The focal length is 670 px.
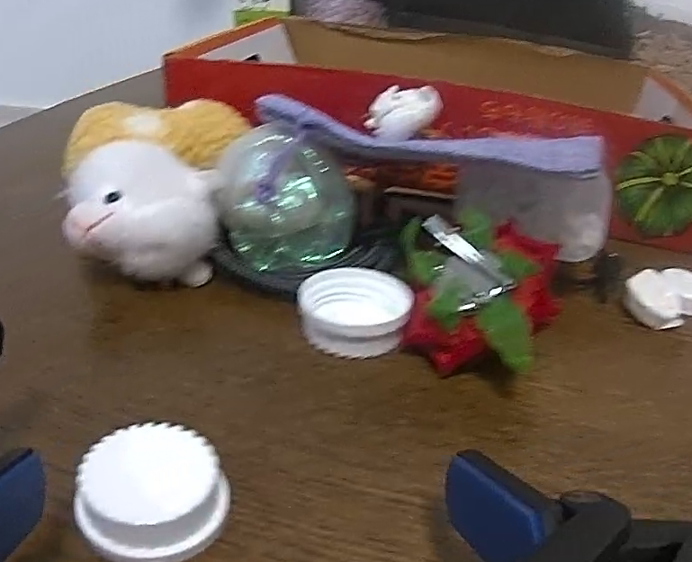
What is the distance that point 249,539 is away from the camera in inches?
6.54

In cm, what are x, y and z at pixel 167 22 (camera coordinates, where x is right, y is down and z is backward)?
(-26.4, -40.2, -95.2)

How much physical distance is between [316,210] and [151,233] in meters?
0.068

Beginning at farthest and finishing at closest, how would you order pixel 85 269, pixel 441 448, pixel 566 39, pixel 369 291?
pixel 566 39, pixel 85 269, pixel 369 291, pixel 441 448

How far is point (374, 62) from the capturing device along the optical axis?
1.831 feet

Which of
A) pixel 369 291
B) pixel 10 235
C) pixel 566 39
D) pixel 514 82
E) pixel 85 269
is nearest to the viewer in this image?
pixel 369 291

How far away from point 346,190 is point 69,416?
0.475 feet

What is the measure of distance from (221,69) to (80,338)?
0.185 m

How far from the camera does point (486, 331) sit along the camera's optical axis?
22.0cm

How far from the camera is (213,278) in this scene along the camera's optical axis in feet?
0.931

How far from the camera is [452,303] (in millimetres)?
232

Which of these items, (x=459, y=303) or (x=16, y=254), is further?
(x=16, y=254)

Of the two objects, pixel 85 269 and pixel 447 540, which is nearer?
pixel 447 540

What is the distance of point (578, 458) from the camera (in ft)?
0.665

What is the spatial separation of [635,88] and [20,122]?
51.5 cm

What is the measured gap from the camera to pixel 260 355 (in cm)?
23.8

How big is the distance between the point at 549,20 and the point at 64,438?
66.6 centimetres

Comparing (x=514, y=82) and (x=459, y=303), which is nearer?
(x=459, y=303)

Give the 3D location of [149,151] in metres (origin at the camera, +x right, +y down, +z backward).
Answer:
(-0.085, -0.057, -0.281)

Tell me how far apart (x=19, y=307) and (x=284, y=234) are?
11.5 centimetres

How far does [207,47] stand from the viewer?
40.9 cm

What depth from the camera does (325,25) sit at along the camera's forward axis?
1.810 feet

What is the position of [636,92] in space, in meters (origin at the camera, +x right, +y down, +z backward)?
(0.250, -0.158, -0.515)
